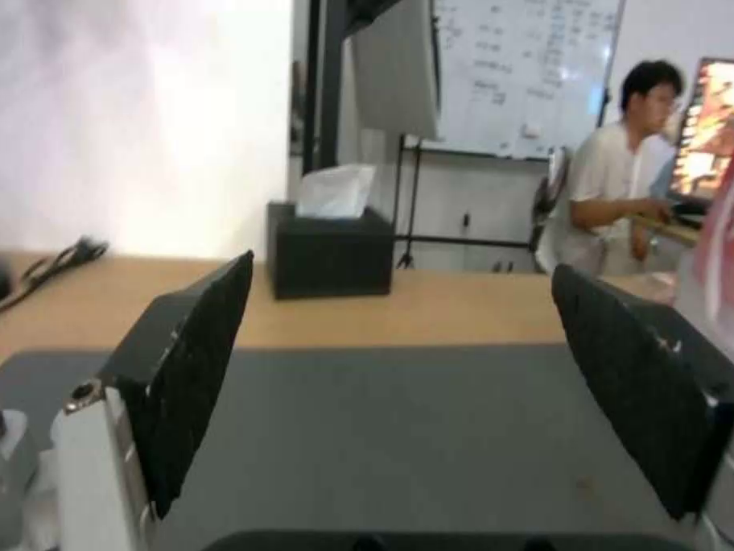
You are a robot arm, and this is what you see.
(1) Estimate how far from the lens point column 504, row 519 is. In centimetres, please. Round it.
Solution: 33 cm
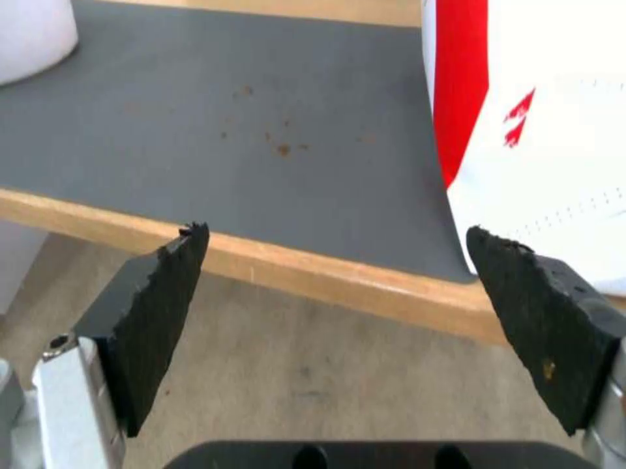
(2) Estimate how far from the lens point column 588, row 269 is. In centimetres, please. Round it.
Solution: 21 cm
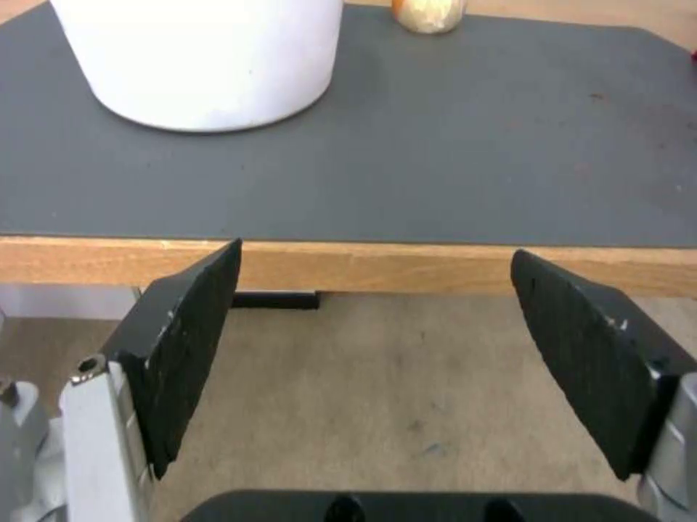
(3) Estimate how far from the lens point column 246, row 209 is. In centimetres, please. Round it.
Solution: 20 cm
